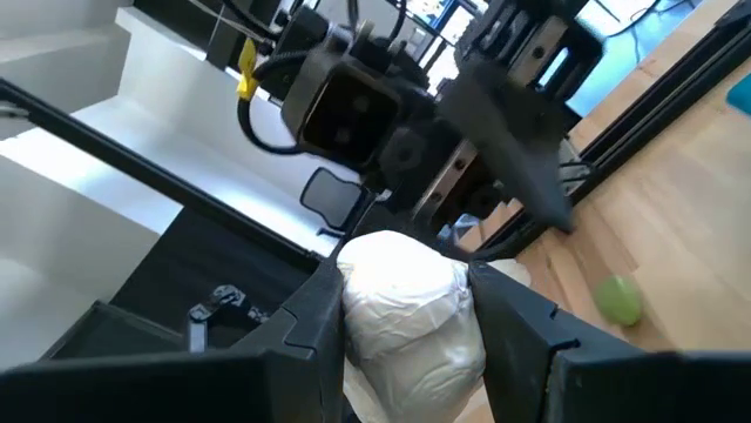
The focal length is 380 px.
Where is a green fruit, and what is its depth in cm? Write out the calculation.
Pixel: (616, 293)
Edge pixels: (602, 314), (637, 290)
Apparent size = √((637 − 602)² + (314 − 290)²) = 42 px
Actual size ≈ 4.7 cm
Distance from the camera = focal length × actual size / apparent size = 380 × 4.7 / 42 = 42.5 cm
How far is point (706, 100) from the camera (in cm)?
49.3
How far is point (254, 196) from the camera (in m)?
3.69
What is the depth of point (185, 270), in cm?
201.5
